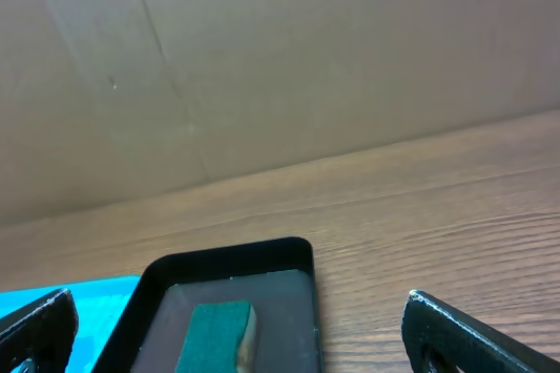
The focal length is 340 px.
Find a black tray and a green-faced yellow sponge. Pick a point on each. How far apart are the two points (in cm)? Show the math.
Black tray: pixel (204, 267), depth ≈ 39.1 cm
Green-faced yellow sponge: pixel (218, 348), depth ≈ 26.9 cm
Difference across the image ≈ 4.1 cm
Depth difference = 39.1 - 26.9 = 12.2 cm
Distance = √(difference across the image² + depth difference²) = √(4.1² + 12.2²) = 12.9 cm
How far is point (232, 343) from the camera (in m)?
0.270
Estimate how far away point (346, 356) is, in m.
0.272
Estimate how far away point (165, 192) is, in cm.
68.0
